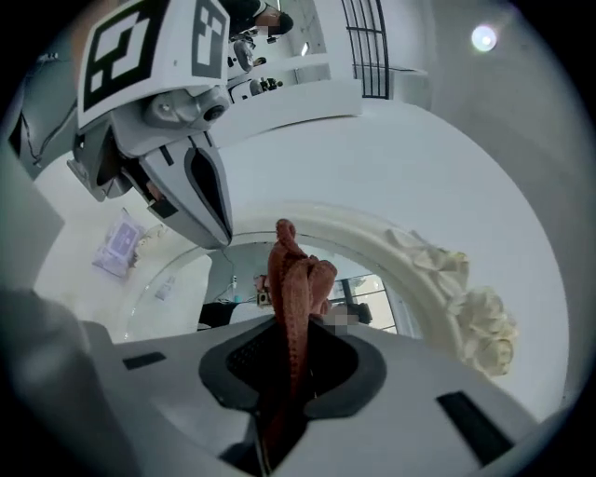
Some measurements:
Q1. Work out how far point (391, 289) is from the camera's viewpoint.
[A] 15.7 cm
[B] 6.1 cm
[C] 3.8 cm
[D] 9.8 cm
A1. A

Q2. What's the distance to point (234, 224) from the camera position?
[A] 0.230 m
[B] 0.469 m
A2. A

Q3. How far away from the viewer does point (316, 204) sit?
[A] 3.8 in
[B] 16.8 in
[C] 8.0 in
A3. C

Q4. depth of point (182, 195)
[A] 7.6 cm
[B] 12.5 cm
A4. A

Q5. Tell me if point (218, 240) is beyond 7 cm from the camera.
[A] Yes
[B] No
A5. A

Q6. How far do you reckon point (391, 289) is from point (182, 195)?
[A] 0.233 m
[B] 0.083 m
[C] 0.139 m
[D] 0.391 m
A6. A

